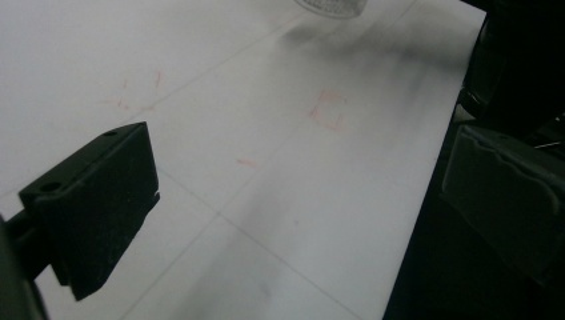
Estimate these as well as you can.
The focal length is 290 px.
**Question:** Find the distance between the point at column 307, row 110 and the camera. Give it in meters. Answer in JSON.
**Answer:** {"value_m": 0.246}

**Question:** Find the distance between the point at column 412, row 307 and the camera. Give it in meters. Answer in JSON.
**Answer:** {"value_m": 0.161}

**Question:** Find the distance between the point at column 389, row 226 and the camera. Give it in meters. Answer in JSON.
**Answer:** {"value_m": 0.196}

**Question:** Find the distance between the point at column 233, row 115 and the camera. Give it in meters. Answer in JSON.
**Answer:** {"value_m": 0.225}

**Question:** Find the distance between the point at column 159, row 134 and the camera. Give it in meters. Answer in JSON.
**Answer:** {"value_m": 0.199}

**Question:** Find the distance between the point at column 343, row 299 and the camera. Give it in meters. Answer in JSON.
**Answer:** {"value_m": 0.160}

